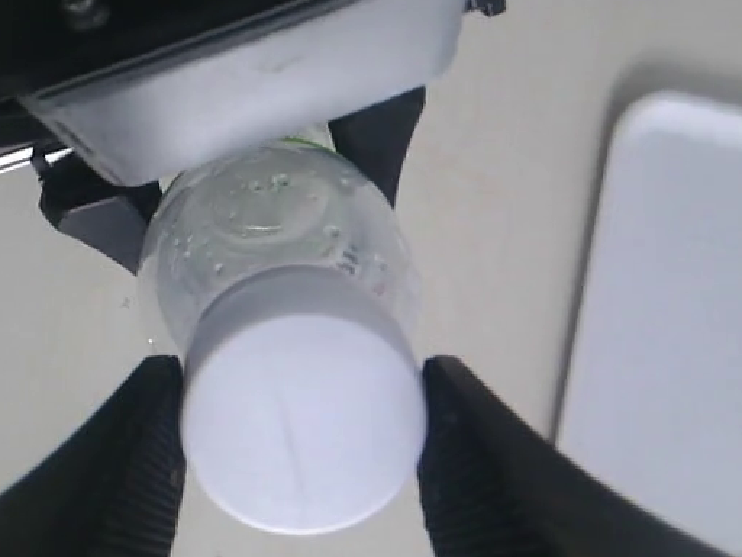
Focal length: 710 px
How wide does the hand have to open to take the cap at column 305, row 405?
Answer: 3.7 centimeters
